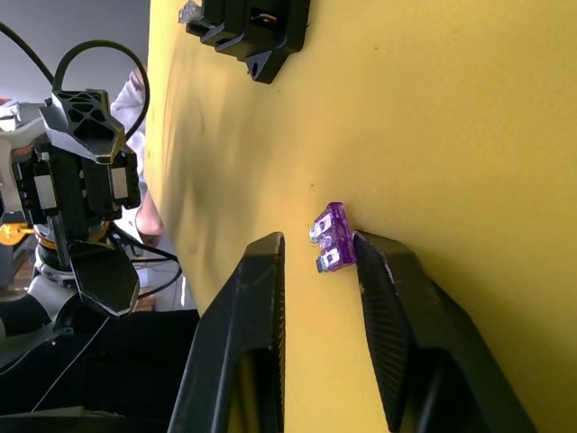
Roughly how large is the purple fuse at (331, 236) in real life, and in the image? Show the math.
True span ≈ 1.8 cm
Edge pixels: (325, 209), (339, 268)
Span in pixels = √((339 − 325)² + (268 − 209)²) = 61 px
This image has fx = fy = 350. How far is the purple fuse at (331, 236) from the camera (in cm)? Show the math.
Distance from the camera = focal length × true span ÷ span in pixels = 350 × 1.8 ÷ 61 = 10.3 cm
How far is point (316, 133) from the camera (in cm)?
11.5
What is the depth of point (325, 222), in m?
0.106
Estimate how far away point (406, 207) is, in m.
0.082
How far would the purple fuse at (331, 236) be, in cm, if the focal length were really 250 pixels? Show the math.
Distance from the camera = focal length × true span ÷ span in pixels = 250 × 1.8 ÷ 61 = 7.4 cm
